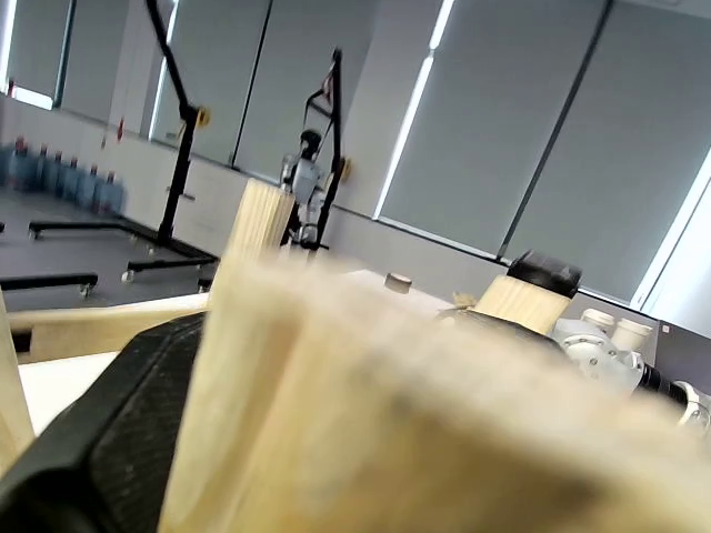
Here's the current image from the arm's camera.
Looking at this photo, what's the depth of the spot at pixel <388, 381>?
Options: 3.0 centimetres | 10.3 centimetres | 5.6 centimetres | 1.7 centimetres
5.6 centimetres
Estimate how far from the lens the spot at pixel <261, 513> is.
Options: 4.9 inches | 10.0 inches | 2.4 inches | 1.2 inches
2.4 inches
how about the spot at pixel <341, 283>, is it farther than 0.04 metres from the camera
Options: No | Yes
Yes
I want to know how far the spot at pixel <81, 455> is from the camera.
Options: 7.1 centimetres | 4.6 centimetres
4.6 centimetres
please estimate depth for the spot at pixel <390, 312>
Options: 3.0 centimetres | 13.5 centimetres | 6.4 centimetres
6.4 centimetres
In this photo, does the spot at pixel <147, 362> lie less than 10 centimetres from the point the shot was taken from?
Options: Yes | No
Yes
